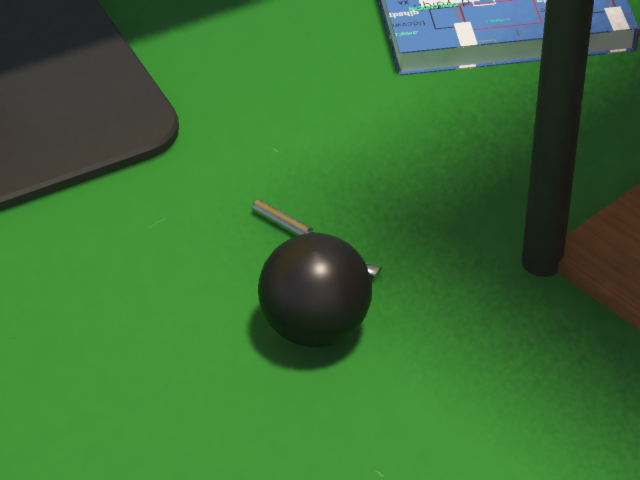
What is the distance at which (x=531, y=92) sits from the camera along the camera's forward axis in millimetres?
1061

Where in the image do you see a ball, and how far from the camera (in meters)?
(315, 289), 0.885 meters

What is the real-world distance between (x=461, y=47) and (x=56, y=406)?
332mm

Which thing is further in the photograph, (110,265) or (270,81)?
(270,81)

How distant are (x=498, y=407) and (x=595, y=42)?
0.281 m

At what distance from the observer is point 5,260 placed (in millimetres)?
970

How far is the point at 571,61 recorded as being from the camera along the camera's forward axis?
0.855 m

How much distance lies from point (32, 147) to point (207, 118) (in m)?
0.101

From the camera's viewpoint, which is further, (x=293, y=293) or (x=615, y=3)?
(x=615, y=3)

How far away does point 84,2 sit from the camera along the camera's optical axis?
1.109 meters

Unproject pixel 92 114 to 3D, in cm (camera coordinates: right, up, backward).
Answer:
(-12.8, 7.1, -103.7)

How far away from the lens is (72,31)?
1090mm

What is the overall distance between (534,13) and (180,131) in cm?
22.2

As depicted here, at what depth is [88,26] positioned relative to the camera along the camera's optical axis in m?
1.093

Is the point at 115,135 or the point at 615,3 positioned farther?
the point at 615,3

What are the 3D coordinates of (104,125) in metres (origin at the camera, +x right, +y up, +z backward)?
(-0.121, 0.064, -1.030)

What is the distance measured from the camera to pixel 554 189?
35.94 inches

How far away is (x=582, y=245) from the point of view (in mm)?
962
